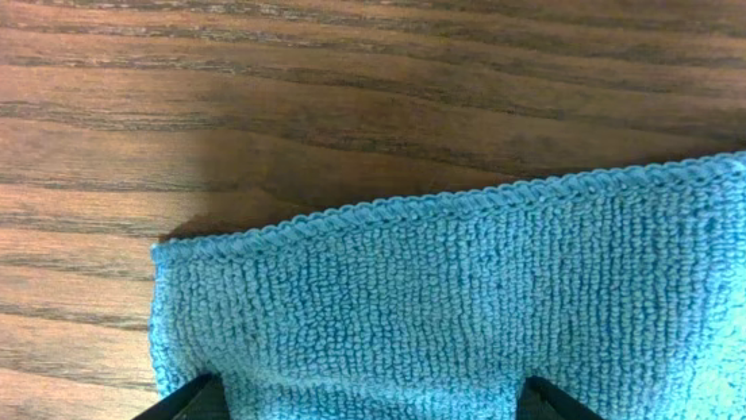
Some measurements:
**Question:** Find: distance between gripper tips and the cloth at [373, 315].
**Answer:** about 21 millimetres

